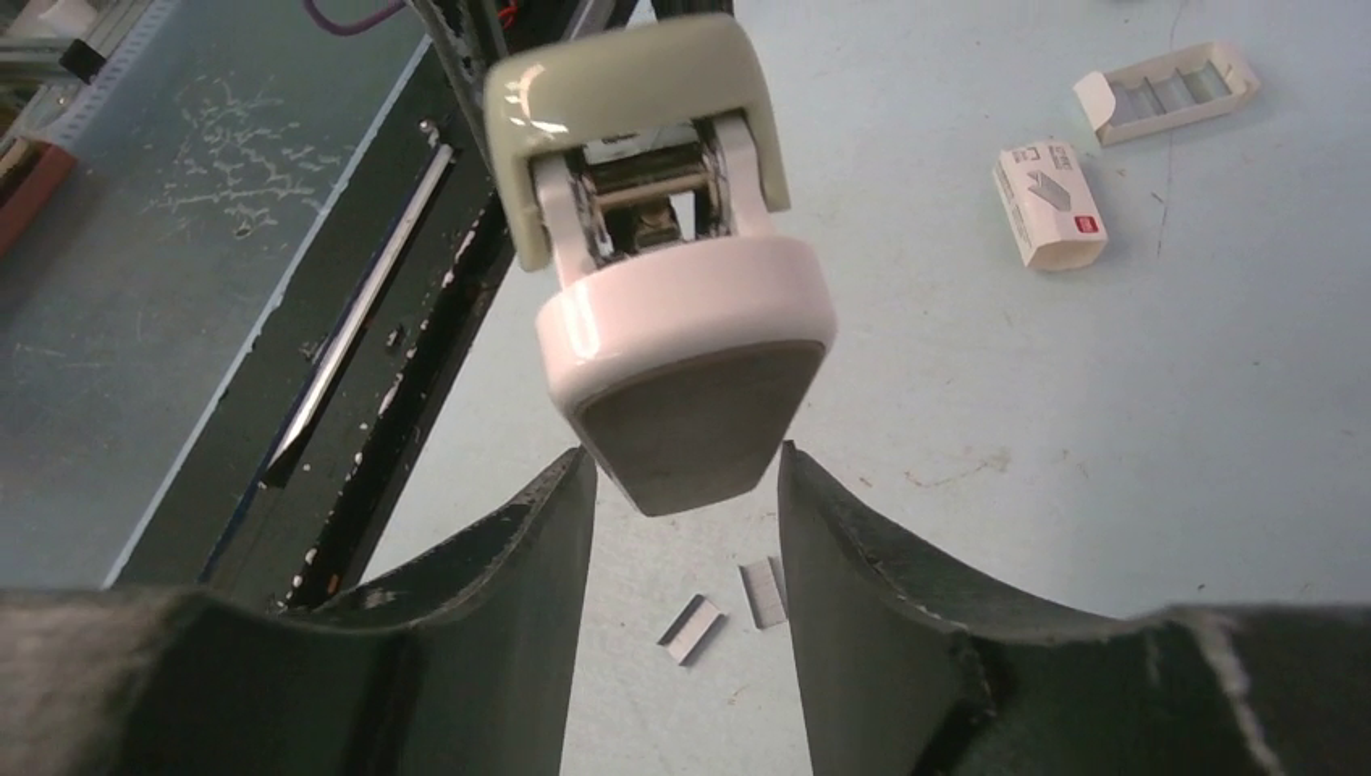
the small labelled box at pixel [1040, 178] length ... 5.7 cm.
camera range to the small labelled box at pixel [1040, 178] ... 29.1 cm.
